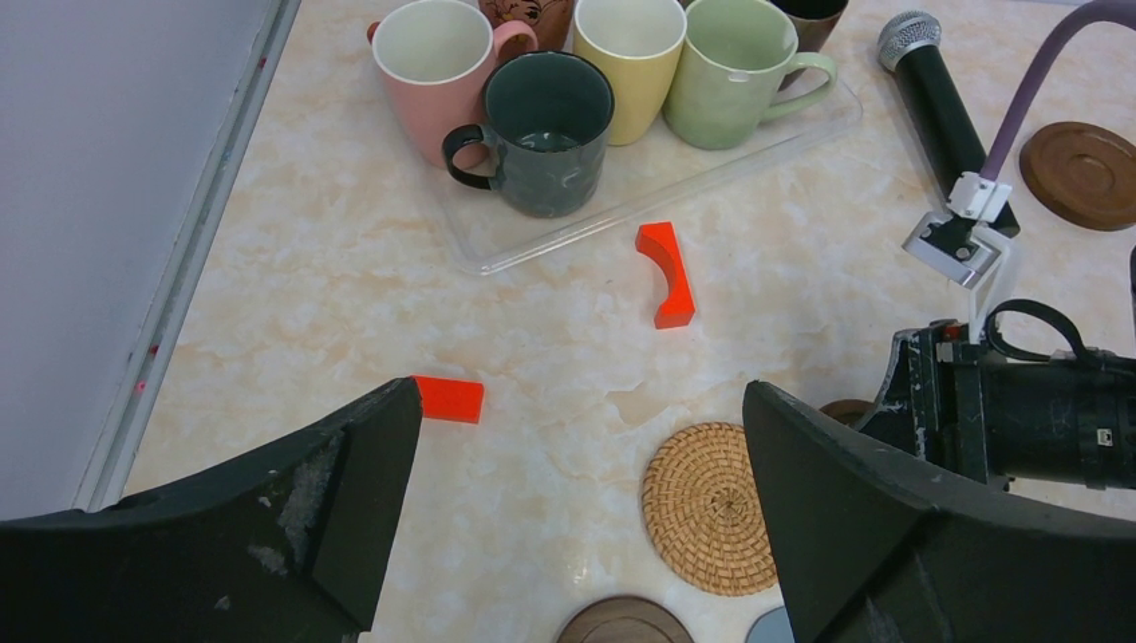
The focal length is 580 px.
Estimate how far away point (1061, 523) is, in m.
0.062
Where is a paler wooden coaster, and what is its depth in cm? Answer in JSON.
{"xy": [703, 519], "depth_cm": 36.5}
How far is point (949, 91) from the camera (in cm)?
48.5
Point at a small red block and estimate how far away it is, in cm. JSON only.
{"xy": [452, 395], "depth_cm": 38.4}
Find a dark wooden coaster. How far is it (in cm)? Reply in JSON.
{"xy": [1079, 160], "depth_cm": 50.1}
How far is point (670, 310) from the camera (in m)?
0.404
